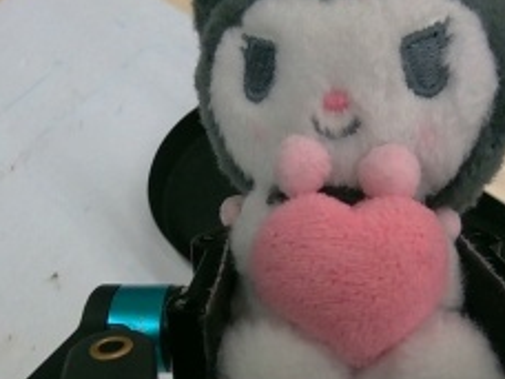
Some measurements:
1. Width of the pink heart near (346, 260) please. [inches] Roughly is fine.
I'd estimate 1 inch.
2. Could you work out the distance between the plush near (359, 72) and the pink heart near (346, 260) (inches)? Roughly is fine.
Close to 1 inch.
3. Need depth of the plush from the camera. [inches] Roughly is fine.
The camera is 3 inches from the plush.
